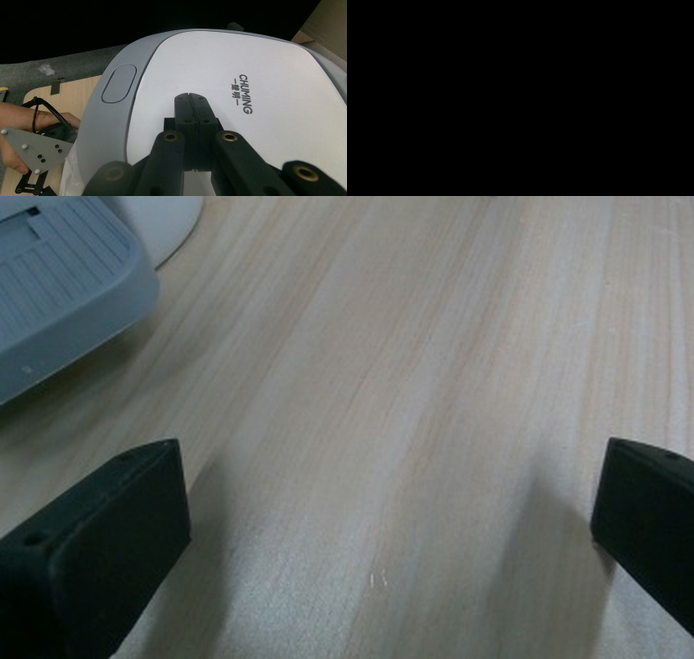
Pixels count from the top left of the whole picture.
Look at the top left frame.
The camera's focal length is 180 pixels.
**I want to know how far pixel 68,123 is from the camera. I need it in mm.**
275 mm.

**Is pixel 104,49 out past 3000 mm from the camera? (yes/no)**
No.

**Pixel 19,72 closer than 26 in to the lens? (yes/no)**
No.

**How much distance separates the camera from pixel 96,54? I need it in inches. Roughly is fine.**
58 in.

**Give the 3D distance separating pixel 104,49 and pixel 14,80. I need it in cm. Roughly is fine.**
74 cm.

